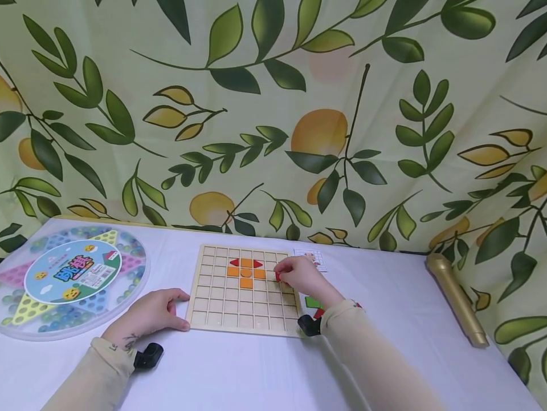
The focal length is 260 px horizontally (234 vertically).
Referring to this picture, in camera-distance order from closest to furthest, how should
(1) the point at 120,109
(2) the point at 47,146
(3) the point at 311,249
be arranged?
1. (1) the point at 120,109
2. (2) the point at 47,146
3. (3) the point at 311,249

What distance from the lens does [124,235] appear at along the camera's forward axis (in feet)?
1.943

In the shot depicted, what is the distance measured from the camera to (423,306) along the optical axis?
619 millimetres

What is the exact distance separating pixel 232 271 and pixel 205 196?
201 mm

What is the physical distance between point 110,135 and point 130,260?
0.291 metres

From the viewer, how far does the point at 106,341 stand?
0.342 metres

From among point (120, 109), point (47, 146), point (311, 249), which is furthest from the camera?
point (311, 249)

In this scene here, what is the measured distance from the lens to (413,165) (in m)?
0.576

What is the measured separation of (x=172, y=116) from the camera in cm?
46.3

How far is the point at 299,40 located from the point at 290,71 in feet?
0.153

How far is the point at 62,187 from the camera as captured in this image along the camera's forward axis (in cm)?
56.8

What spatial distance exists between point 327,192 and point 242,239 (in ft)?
0.807

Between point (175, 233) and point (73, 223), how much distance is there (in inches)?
9.87

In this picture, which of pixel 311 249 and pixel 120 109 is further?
pixel 311 249

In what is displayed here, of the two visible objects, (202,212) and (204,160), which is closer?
(204,160)

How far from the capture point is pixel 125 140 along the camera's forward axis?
1.602 feet

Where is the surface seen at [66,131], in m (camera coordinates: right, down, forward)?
(-0.411, -0.162, 0.475)

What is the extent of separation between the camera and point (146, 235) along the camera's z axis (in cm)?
61.2

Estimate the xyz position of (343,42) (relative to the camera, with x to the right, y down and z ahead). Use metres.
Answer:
(0.101, -0.265, 0.405)

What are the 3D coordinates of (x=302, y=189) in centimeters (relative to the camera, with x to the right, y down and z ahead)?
(6.1, -3.8, 59.1)

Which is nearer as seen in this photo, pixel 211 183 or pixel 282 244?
pixel 211 183

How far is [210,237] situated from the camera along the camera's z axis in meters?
0.657

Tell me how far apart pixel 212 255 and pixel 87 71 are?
1.508ft
